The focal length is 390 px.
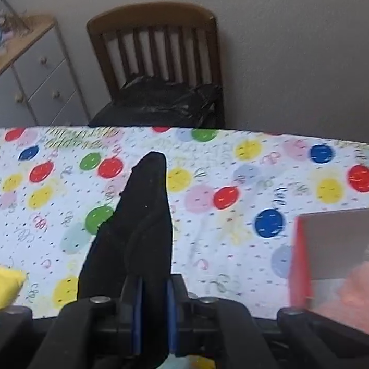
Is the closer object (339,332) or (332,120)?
(339,332)

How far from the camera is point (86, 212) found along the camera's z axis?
0.528m

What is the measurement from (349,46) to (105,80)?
0.824 metres

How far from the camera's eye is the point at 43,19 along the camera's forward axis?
3.890 feet

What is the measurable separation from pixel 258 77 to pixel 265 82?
1.23 inches

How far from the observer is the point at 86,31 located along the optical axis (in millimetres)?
1231

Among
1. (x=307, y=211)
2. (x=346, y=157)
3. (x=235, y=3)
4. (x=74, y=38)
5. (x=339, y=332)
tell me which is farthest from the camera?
(x=74, y=38)

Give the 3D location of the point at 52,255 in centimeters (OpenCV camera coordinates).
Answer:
(-17.2, 9.3, 48.1)

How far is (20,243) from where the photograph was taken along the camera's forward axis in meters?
0.505

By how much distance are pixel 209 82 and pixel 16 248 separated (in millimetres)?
865

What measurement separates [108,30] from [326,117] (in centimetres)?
79.1

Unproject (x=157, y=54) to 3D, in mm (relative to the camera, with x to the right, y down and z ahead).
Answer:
(-83, -430, 1229)

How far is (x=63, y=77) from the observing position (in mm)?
1284

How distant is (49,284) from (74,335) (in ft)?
1.334

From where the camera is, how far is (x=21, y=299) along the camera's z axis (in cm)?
43.7

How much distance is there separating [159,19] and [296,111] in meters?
0.554

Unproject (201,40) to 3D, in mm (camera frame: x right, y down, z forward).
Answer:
(54, -436, 1122)

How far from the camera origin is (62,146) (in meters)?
0.657

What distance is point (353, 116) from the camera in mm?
1257

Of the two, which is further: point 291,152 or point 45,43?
point 45,43

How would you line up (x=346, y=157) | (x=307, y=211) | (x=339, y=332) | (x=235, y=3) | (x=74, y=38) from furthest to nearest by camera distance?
(x=74, y=38) > (x=235, y=3) > (x=346, y=157) > (x=307, y=211) > (x=339, y=332)

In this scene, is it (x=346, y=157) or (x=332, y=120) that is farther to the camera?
(x=332, y=120)

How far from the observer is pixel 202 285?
41.8cm
